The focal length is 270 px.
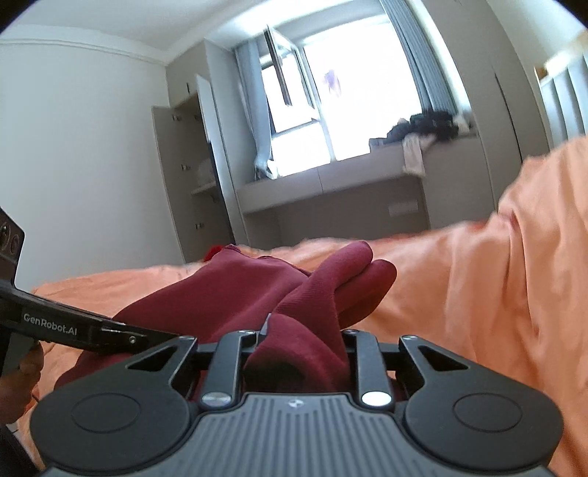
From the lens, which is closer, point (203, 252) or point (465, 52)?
point (465, 52)

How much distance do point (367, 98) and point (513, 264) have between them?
2.51 meters

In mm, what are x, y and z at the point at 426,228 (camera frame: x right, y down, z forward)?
(1059, -225, 2075)

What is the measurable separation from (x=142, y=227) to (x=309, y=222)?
1.45m

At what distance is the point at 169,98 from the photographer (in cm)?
212.5

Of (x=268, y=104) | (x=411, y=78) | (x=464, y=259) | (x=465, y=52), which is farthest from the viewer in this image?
(x=268, y=104)

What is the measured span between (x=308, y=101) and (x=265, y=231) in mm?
1282

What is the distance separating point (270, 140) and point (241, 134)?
0.27m

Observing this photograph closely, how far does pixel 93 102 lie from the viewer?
4.640 feet

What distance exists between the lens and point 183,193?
2.24m

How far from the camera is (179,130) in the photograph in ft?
7.32

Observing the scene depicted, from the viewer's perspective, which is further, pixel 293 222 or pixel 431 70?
pixel 293 222

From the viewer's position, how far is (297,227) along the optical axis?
2541 mm

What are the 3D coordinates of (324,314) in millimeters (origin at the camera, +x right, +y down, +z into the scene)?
(10, 22, 97)

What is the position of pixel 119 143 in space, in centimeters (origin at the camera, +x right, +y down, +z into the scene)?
(-140.1, -87.8, 167.8)

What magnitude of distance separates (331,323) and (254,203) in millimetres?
2058

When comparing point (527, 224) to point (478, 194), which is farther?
point (478, 194)

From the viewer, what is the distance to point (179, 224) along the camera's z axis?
7.171 ft

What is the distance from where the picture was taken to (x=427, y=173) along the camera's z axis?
1.51m

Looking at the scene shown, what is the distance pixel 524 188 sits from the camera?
482 mm

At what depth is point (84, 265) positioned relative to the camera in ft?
4.61

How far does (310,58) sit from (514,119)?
2.05 m

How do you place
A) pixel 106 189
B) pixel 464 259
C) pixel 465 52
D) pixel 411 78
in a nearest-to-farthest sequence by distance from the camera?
pixel 464 259, pixel 465 52, pixel 106 189, pixel 411 78
